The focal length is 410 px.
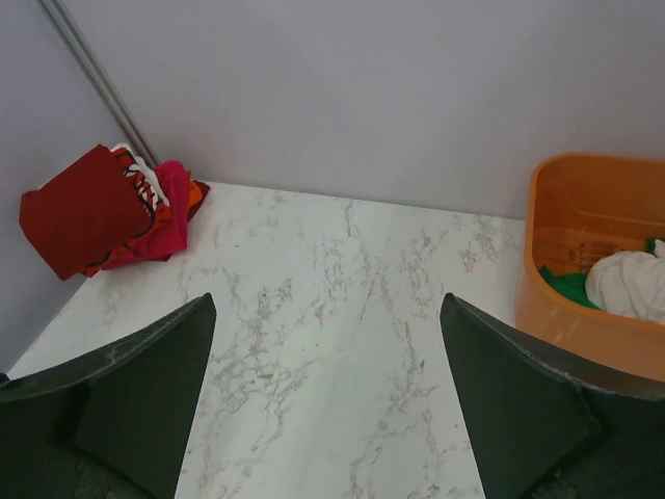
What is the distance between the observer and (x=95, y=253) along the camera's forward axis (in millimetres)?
729

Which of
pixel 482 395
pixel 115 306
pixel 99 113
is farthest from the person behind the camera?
pixel 99 113

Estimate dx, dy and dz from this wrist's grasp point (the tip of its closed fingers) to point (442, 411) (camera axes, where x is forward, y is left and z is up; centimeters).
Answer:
(40.2, -15.4, -19.8)

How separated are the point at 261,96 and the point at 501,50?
0.405 m

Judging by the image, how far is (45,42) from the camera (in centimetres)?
73.9

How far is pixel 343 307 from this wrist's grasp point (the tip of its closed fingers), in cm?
54.2

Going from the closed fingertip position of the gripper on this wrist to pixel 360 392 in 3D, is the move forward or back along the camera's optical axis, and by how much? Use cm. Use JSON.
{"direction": "forward", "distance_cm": 43.8}

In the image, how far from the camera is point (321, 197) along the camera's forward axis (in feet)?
2.861

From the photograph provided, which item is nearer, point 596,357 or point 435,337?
point 596,357

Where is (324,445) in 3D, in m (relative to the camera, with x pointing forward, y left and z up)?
(0.549, 0.008, -0.265)

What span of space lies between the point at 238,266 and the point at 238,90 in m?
0.327

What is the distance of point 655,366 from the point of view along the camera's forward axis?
1.569 feet

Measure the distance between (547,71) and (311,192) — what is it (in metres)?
0.497

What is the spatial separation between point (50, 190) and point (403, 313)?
0.662 m

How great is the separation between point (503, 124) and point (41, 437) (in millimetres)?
666

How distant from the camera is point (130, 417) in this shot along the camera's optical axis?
3.50 inches

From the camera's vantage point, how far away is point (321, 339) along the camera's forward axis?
65.4 centimetres

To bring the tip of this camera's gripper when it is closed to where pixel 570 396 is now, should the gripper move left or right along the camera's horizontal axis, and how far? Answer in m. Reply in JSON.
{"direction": "right", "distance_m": 0.043}

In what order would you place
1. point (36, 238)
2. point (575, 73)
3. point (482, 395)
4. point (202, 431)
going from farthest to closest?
point (36, 238), point (202, 431), point (575, 73), point (482, 395)

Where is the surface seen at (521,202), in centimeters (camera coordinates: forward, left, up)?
(71.0, -33.5, 8.5)

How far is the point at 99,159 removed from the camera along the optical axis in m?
0.741

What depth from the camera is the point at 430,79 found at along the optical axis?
59.9 cm

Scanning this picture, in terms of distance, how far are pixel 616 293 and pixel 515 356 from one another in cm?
55.4

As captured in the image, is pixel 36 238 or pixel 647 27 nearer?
pixel 647 27

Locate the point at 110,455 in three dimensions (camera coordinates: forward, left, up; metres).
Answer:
(0.081, 0.044, -0.041)

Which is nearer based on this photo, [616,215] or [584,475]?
[584,475]

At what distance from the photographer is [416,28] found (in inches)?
21.69
